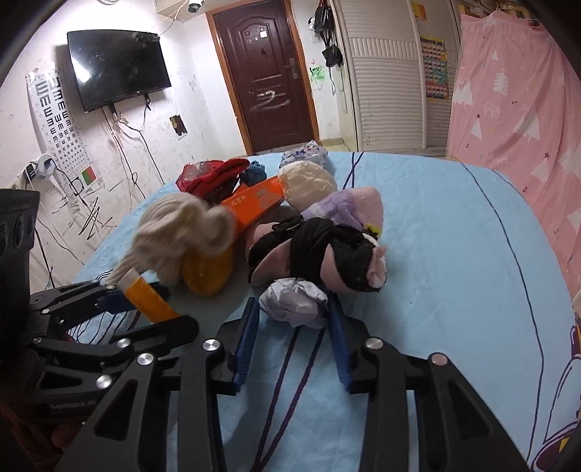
The crumpled paper ball: how wide in m?
around 0.035 m

depth from camera for the crumpled paper ball
Use m.
around 0.107 m

Which is more close to camera, the light blue cloth-covered table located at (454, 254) or the yellow tube?
the yellow tube

Could you work out the distance between the light blue cloth-covered table and the yellow tube located at (147, 296) in m?
around 0.211 m

